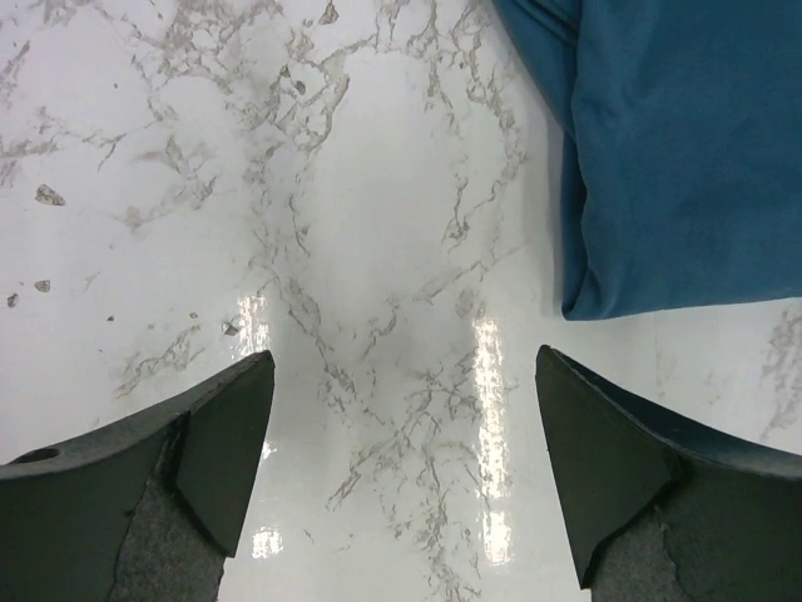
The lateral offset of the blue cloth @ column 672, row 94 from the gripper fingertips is 100 millimetres right.
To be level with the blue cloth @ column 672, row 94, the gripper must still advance 93 millimetres.
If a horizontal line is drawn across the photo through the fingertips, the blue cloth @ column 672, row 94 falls above it.
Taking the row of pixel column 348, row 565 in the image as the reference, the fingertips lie above it.
